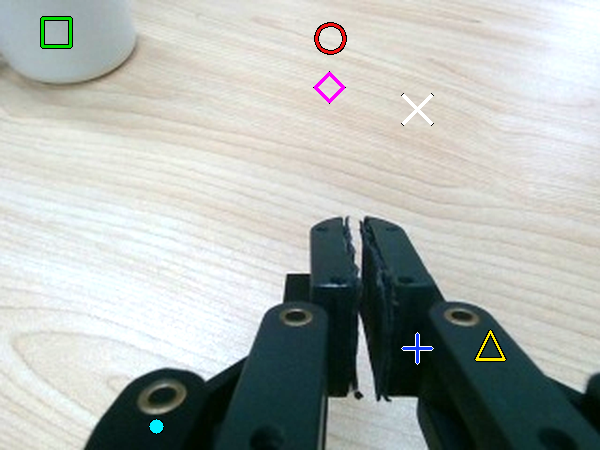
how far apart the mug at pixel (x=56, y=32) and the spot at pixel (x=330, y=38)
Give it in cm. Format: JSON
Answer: {"result_cm": 14.8}
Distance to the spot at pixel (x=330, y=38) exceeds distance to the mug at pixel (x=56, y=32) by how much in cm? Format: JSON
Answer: {"result_cm": 5.1}
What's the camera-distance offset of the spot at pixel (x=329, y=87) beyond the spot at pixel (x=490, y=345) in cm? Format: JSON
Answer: {"result_cm": 16.4}
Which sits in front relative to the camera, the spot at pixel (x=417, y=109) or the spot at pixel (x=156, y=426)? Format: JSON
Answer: {"result": "spot at pixel (x=156, y=426)"}
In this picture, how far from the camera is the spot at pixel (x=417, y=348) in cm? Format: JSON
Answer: {"result_cm": 7.6}
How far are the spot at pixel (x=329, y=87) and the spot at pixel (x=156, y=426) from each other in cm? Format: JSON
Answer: {"result_cm": 20.4}
